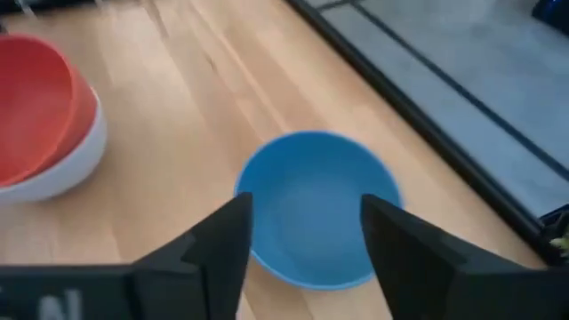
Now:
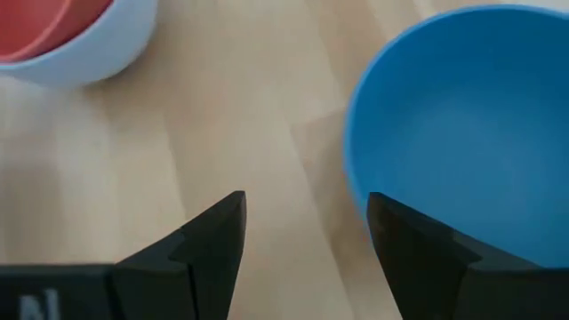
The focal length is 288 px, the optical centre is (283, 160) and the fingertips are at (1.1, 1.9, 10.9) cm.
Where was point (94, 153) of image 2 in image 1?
[46, 251]
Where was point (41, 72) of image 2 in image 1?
[25, 190]
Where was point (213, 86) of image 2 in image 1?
[148, 188]
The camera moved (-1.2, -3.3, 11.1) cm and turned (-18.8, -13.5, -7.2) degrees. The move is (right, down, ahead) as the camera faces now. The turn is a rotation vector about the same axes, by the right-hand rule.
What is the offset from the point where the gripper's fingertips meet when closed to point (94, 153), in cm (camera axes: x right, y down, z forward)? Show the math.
In image 1: (46, 251)
Lens distortion: small
Corrected for the turn = (46, 251) rotated by (18.8, 13.5, 7.2) degrees = (145, 127)
Parallax in x = 145 - 94 = 51 px
Pixels from centre = 145 - 283 = -138 px
Depth = (focal length * move right - pixels from centre * move ahead) / parallax = (288 * (-1.2) - (-138) * 11.1) / 51 = (-345.6 - (-1531.8)) / 51 = 1186.2 / 51 = 23.3 cm
Right of the camera = (x - centre x) * depth / focal length = (94 - 283) * 23.3 / 288 = -15.3 cm
Down from the camera = (y - centre y) * depth / focal length = (153 - 160) * 23.3 / 288 = -0.6 cm
Offset = (right, down, depth) - fingertips = (-15.3, -0.6, 23.3) - (1.1, 1.9, 10.9) = (-16.4, -2.5, 12.4) cm
Between the fingers? no
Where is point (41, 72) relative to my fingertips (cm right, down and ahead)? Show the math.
In image 1: (25, 190)
Lens distortion: small
Corrected for the turn = (25, 190) rotated by (18.8, 13.5, 7.2) degrees = (125, 72)
Parallax in x = 125 - 41 = 84 px
Pixels from centre = 125 - 283 = -158 px
Depth = (focal length * move right - pixels from centre * move ahead) / parallax = (288 * (-1.2) - (-158) * 11.1) / 84 = (-345.6 - (-1753.8)) / 84 = 1408.2 / 84 = 16.8 cm
Right of the camera: about -14.3 cm
Down from the camera: about -5.2 cm
Offset = (right, down, depth) - fingertips = (-14.3, -5.2, 16.8) - (1.1, 1.9, 10.9) = (-15.4, -7.1, 5.9) cm
Between the fingers? no
